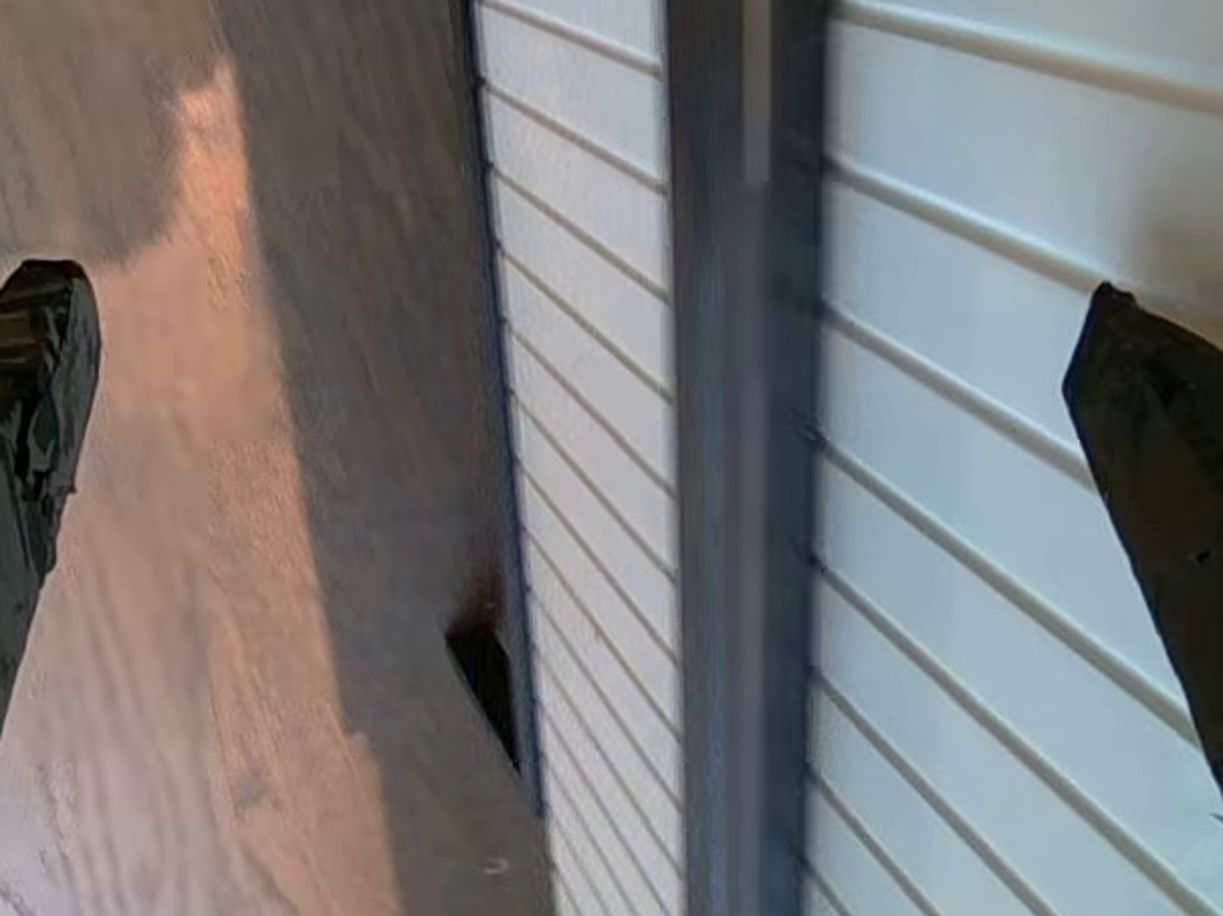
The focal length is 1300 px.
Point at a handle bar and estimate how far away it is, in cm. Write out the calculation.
Pixel: (739, 374)
Endpoints: (675, 368), (820, 368)
Size in pixels = 820 − 675 = 145 px
True size ≈ 2.2 cm
Distance = focal length × true size / size in pixels = 1300 × 2.2 / 145 = 19.7 cm
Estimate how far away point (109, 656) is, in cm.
48.2
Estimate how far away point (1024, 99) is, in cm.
14.2
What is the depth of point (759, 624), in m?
0.21
